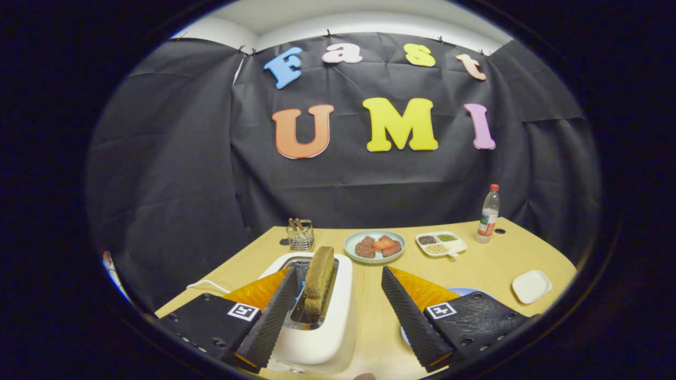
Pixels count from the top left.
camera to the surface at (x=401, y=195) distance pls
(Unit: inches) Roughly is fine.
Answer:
It's 31 inches away.
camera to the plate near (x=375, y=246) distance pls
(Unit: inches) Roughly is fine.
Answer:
It's 20 inches away.
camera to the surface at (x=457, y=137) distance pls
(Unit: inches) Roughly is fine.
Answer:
It's 27 inches away.
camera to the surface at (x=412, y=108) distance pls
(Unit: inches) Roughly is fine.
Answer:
It's 29 inches away.
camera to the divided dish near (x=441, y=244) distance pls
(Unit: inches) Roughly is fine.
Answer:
It's 19 inches away.
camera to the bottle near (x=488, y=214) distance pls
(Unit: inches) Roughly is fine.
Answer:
It's 16 inches away.
